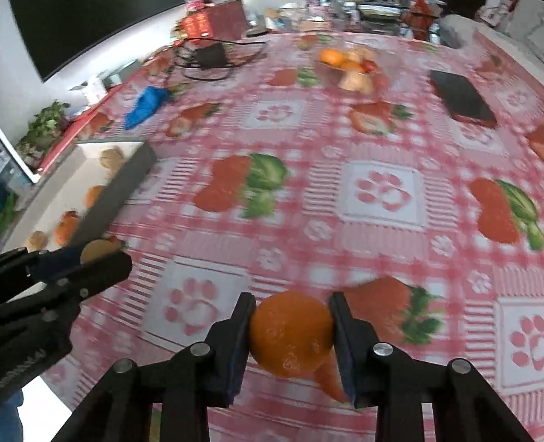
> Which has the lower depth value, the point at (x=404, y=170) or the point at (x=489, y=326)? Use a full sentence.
The nearer to the camera, of the point at (x=404, y=170) and the point at (x=489, y=326), is the point at (x=489, y=326).
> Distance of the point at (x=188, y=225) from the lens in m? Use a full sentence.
Judging by eye, the point at (x=188, y=225) is 0.223m from the camera.
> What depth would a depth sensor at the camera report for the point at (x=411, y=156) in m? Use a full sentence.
The depth at the point at (x=411, y=156) is 0.225m.
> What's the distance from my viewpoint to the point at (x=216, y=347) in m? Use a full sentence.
The camera is separated from the point at (x=216, y=347) by 0.079m.
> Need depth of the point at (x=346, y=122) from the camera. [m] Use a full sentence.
Relative to the camera, the point at (x=346, y=122) sits at a depth of 0.272m.
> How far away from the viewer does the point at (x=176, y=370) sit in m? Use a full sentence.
Judging by eye, the point at (x=176, y=370) is 0.065m from the camera.
